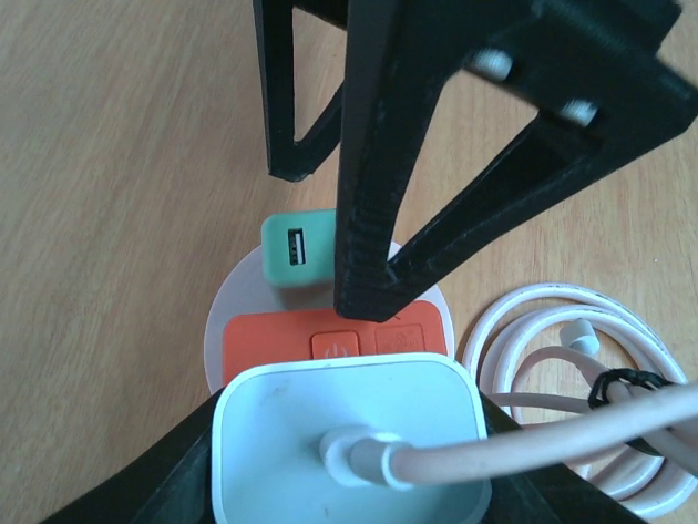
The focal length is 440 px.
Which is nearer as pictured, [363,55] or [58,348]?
[363,55]

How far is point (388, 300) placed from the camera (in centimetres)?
10.4

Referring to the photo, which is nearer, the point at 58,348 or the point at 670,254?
the point at 58,348

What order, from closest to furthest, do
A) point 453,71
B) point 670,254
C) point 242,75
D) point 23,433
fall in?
point 453,71
point 23,433
point 670,254
point 242,75

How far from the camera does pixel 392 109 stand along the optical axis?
6.6 centimetres

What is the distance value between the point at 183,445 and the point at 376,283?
1.98 inches

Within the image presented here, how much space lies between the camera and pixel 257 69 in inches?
9.94

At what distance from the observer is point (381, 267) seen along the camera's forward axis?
0.10 metres

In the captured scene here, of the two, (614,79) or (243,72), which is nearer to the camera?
(614,79)

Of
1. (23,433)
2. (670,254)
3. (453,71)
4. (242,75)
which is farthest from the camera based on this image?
(242,75)

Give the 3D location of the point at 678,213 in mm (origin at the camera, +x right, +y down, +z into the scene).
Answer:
(178, -26, 232)

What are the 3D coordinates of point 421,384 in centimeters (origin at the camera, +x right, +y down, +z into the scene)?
(1.3, 2.2, 7.7)

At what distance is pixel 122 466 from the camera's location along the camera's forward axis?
181mm

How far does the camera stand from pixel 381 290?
10.1cm

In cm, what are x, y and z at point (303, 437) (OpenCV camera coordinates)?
(-0.8, 3.0, 7.4)

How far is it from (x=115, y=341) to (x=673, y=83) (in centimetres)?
21.5

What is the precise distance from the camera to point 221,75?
250 millimetres

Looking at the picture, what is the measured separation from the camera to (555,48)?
63 millimetres

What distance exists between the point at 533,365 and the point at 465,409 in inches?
5.63

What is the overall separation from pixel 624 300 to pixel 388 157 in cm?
19.5

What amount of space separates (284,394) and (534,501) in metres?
0.04

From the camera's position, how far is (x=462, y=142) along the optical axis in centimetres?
24.1
